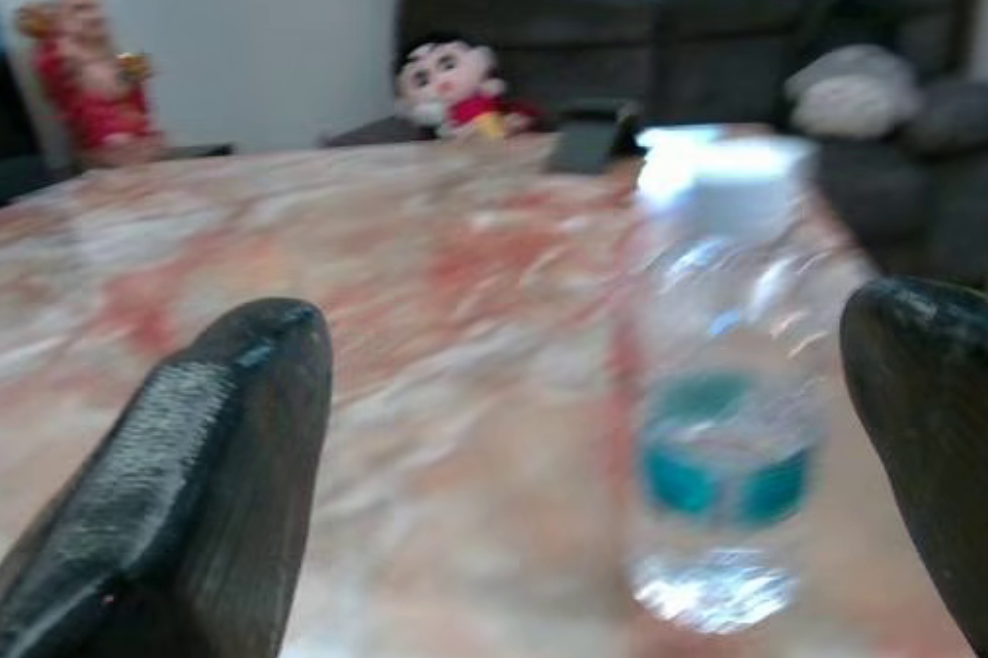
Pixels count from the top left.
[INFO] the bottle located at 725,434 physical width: 45mm
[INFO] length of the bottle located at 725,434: 141mm
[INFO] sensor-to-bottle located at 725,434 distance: 203mm
